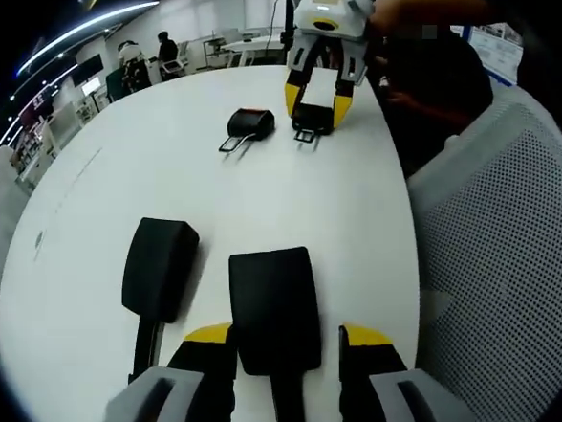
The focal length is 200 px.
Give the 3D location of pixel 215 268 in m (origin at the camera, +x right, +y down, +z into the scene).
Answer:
(-0.049, 0.042, 0.142)

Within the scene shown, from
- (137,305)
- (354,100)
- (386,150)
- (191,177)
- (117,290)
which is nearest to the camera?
(137,305)

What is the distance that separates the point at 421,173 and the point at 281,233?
16.7cm

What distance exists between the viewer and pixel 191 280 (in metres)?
0.136

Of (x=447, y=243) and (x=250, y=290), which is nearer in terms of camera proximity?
(x=250, y=290)

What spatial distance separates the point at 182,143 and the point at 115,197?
11.7 cm

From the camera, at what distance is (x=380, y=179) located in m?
0.194

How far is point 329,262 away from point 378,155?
0.153m

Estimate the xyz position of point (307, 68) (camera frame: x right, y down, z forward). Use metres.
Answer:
(0.032, -0.187, 0.216)

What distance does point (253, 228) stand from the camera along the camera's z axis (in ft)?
0.534

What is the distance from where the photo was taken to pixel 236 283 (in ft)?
0.355

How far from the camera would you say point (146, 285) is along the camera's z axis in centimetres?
10.8

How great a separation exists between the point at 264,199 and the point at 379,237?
106 mm

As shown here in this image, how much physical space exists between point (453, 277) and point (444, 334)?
0.051m

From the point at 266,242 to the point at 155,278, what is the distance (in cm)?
8.7

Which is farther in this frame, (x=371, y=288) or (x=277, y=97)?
(x=277, y=97)

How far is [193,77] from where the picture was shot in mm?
501

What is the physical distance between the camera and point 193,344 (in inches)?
2.82

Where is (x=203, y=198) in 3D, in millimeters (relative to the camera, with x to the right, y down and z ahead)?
(-74, -13, 183)

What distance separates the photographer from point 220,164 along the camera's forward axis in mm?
212

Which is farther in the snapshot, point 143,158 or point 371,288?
point 143,158

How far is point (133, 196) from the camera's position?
192 mm

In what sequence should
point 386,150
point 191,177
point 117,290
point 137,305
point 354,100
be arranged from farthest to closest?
1. point 354,100
2. point 386,150
3. point 191,177
4. point 117,290
5. point 137,305
